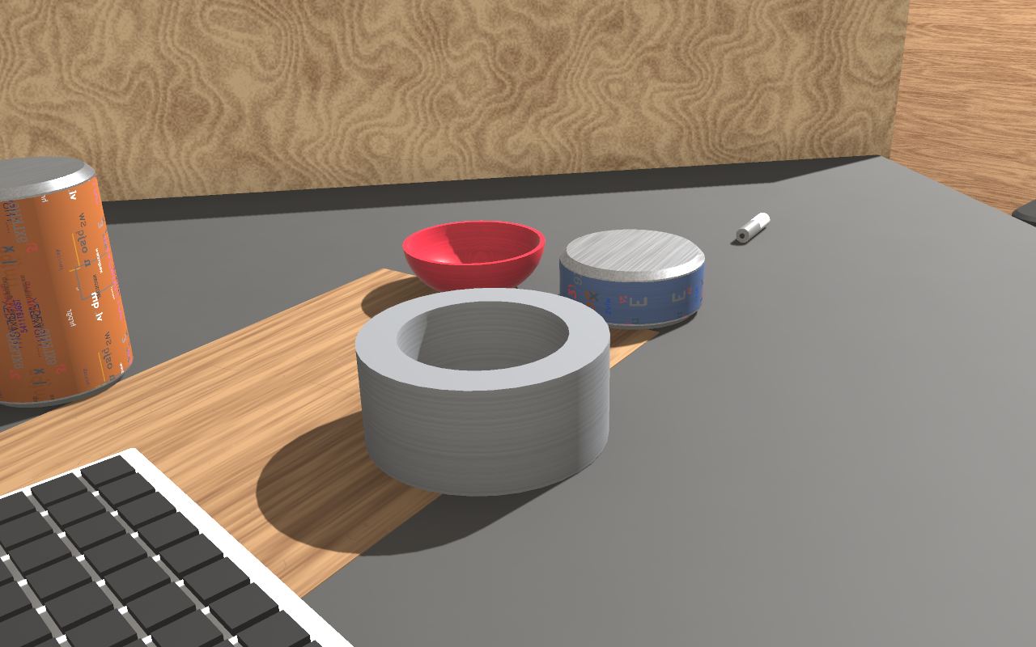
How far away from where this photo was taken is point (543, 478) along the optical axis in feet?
1.277

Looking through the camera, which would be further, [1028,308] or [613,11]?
[613,11]

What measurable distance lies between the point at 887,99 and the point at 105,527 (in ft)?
2.578

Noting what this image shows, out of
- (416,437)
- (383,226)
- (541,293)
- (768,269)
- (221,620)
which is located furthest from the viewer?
(383,226)

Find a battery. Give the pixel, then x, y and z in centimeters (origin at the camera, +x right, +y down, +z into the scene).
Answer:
(752,227), at (16.7, -6.8, 67.7)

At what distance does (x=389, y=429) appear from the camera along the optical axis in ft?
1.282

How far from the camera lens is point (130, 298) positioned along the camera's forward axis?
0.605 m

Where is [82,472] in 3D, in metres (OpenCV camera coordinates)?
(-0.174, 0.060, 0.380)

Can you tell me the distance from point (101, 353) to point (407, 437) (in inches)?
7.44

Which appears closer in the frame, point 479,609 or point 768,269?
point 479,609

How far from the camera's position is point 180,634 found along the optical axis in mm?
290

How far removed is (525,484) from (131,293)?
0.349 m

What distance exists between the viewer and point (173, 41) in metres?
0.783

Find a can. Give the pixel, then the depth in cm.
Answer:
(634,276), 52.2 cm

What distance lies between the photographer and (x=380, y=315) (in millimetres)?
440

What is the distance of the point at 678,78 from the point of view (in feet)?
2.795

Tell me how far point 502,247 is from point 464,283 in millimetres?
76

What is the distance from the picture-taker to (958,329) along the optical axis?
527 millimetres

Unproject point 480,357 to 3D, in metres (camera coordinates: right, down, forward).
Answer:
(-0.018, 0.016, 0.465)
